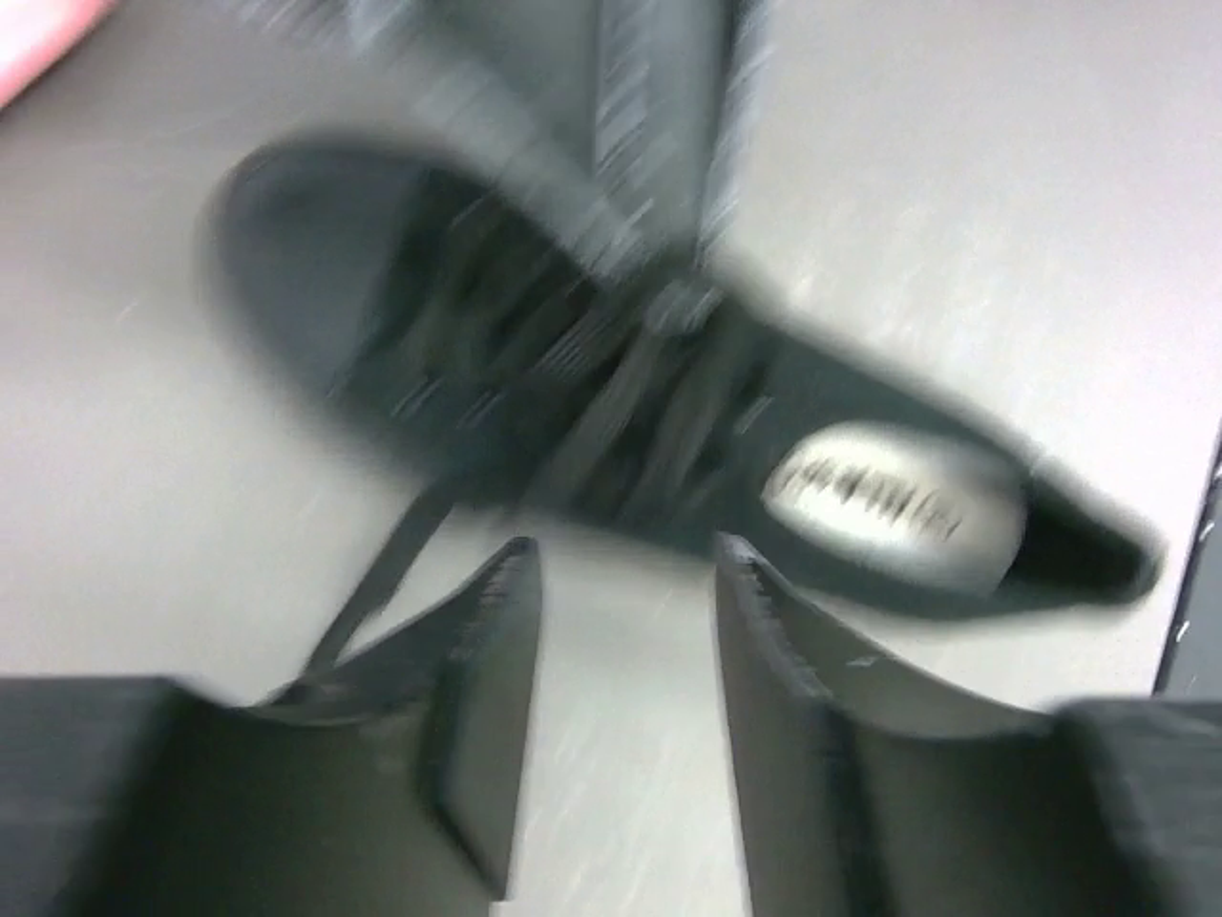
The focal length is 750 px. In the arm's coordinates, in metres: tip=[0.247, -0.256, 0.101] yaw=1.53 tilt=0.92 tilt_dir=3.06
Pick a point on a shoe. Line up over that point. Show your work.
Shoe: pixel (634, 402)
Spot straight below the gripper: (619, 539)
Error right in the picture ≈ 0.004 m
Error up in the picture ≈ 0.034 m
Picture right, in the arm's axes = (cos(yaw), sin(yaw)) = (cos(1.53), sin(1.53)) = (0.041, 0.999)
Picture up, in the arm's axes = (-sin(yaw), cos(yaw)) = (-0.999, 0.041)
Move = error right × picture right + error up × picture up = 0.004 × (0.041, 0.999) + 0.034 × (-0.999, 0.041) = (-0.034, 0.005) m
Goal = tip + move = (0.247, -0.256) + (-0.034, 0.005) = (0.213, -0.251) m
Length of the move = √((-0.034)² + 0.005²) = 0.034 m
Lined up already (within 0.02 m)? 0.034 ≥ 0.02, so no
